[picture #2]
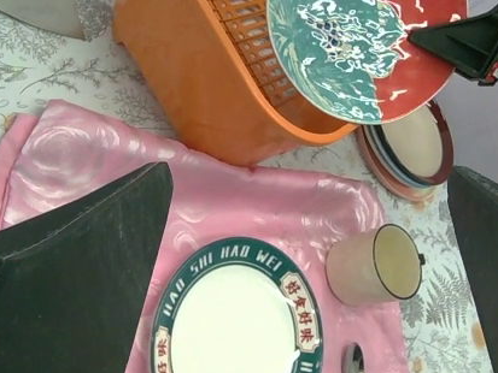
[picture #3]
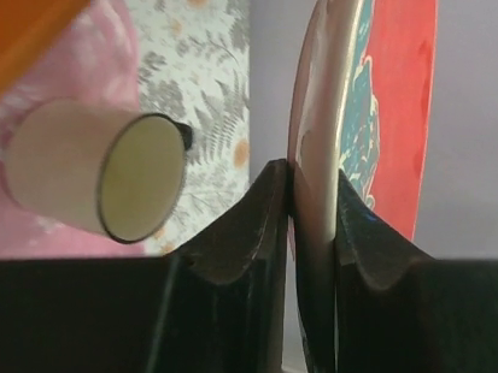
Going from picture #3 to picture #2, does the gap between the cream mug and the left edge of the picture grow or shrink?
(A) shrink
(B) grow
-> (B) grow
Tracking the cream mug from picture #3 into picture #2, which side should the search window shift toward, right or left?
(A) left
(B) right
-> (B) right
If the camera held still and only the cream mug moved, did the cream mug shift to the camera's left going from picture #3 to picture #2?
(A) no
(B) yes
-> (A) no
